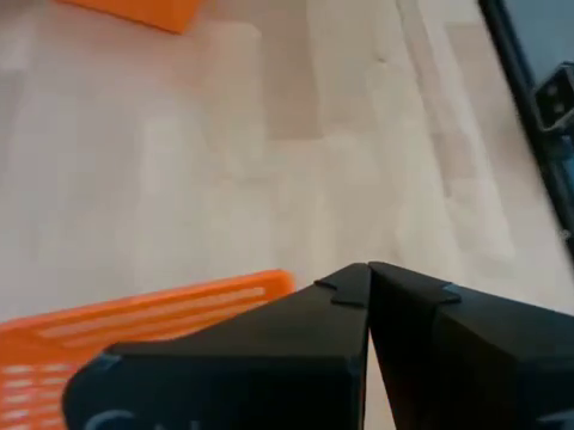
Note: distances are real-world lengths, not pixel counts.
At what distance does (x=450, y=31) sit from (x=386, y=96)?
11.4 cm

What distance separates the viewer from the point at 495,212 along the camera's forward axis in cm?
30.1

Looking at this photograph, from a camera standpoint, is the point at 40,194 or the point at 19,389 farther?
the point at 40,194

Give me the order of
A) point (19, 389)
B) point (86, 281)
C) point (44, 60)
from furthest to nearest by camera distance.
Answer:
point (44, 60)
point (86, 281)
point (19, 389)

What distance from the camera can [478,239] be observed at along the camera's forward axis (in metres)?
0.291

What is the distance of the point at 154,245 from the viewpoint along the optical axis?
0.271m

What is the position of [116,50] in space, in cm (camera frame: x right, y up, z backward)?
(-13.6, 13.2, -32.7)

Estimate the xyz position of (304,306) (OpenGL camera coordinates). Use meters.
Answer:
(0.003, -0.015, -0.064)

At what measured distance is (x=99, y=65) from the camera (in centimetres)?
32.1

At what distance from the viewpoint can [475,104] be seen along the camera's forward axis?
339 millimetres

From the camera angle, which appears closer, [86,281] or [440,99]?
[86,281]

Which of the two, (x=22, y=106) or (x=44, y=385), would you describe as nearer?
(x=44, y=385)

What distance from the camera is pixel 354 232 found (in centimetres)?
28.5

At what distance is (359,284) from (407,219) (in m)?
0.229

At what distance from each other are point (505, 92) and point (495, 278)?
0.186 metres

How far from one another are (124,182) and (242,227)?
89 millimetres

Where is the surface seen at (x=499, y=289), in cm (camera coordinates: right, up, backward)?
(16.2, -5.7, -27.8)

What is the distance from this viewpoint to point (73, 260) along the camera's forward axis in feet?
0.866

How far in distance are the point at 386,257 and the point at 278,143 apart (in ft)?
0.399

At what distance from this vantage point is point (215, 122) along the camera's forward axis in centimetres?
31.0

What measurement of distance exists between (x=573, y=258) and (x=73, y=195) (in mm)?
389

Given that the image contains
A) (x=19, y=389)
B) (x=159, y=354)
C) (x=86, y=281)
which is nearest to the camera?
(x=159, y=354)

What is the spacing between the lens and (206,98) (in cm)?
31.7
